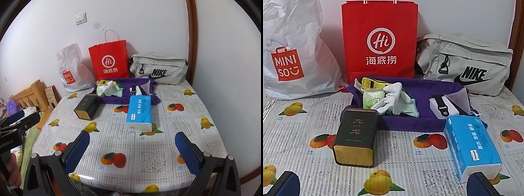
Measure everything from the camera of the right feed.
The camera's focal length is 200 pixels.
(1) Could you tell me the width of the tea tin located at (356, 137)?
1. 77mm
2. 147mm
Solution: 1. 77mm
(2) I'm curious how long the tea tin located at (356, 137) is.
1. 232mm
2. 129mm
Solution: 2. 129mm
